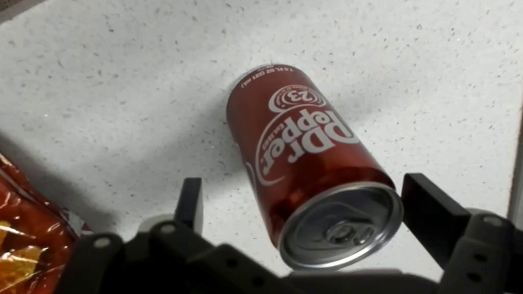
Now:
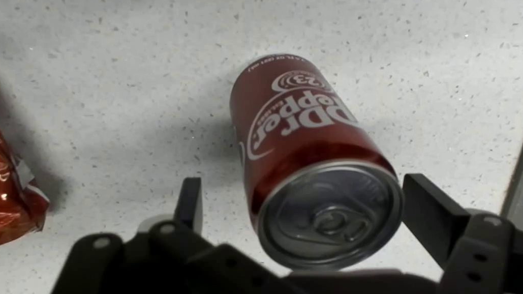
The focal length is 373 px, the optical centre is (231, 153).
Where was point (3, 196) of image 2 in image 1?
[64, 248]
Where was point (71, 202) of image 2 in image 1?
[121, 229]
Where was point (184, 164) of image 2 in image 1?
[211, 171]
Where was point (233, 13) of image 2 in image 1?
[219, 29]
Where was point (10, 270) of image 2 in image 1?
out of view
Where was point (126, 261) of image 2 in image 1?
on the gripper
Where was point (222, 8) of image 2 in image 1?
[208, 28]
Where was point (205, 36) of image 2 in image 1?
[199, 57]
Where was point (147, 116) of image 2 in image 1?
[166, 141]
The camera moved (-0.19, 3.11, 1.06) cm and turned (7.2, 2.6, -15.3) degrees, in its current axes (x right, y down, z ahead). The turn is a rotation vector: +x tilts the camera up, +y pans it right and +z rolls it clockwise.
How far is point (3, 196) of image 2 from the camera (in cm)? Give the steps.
Match in image 1: (64, 248)
Lens distortion: small
Without the rotation = (64, 248) rotated by (-7.2, -2.6, 15.3) degrees = (10, 249)
Disparity in y = 249 - 196 = 53 px
Pixels from centre = 249 - 153 = 96 px
Depth = (focal length × move down - pixels from centre × move ahead) / disparity = (373 × 3.11 - 96 × 1.06) / 53 = (1160.03 - 101.76) / 53 = 1058.27 / 53 = 20.0 cm
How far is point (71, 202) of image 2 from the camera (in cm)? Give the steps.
Match in image 1: (121, 229)
Lens distortion: small
Without the rotation = (121, 229) rotated by (-7.2, -2.6, 15.3) degrees = (76, 244)
Disparity in y = 244 - 202 = 42 px
Pixels from centre = 244 - 153 = 91 px
Depth = (focal length × move down - pixels from centre × move ahead) / disparity = (373 × 3.11 - 91 × 1.06) / 42 = (1160.03 - 96.46) / 42 = 1063.57 / 42 = 25.3 cm
